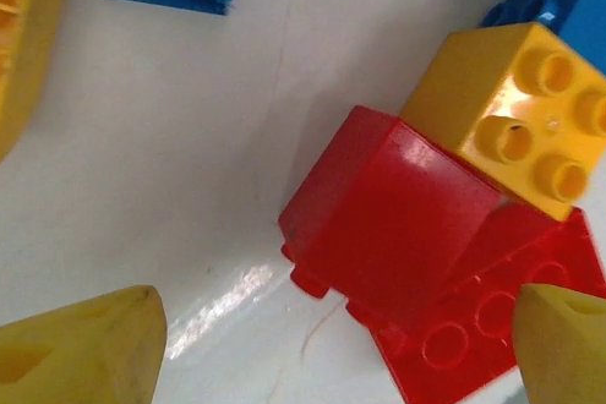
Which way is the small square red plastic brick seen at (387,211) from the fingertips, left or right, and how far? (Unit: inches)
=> The left/right displacement of the small square red plastic brick seen at (387,211) relative to the tool tip is 0.4 inches to the right.
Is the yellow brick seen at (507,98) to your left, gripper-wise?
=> No
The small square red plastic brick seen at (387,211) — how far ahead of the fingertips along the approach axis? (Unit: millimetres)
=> In the pointing direction, the distance still to close between the jaws and the small square red plastic brick seen at (387,211) is 16 millimetres.
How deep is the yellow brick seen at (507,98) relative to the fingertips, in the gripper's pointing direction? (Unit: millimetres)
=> Measured along the approach axis, the fingertips are short of the yellow brick seen at (507,98) by 22 millimetres.
